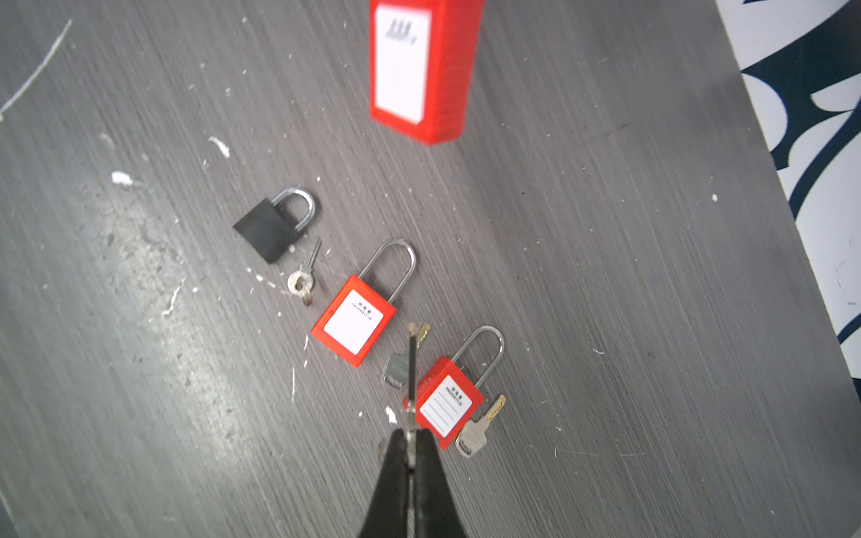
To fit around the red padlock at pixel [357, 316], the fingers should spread 38 mm.
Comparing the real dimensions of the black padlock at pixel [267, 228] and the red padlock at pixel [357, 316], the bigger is the red padlock.
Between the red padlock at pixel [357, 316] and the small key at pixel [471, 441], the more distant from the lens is the small key.
